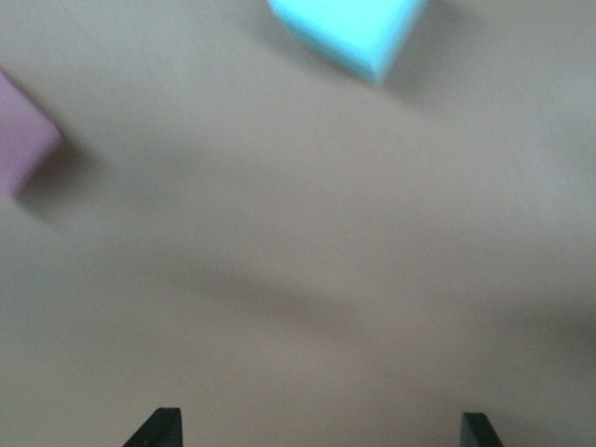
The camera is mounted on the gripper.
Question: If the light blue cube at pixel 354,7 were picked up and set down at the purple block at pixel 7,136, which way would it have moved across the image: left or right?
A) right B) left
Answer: B)

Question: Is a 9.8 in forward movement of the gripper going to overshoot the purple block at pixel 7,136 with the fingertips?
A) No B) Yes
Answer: B)

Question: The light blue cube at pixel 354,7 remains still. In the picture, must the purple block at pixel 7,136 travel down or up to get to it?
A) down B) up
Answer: B)

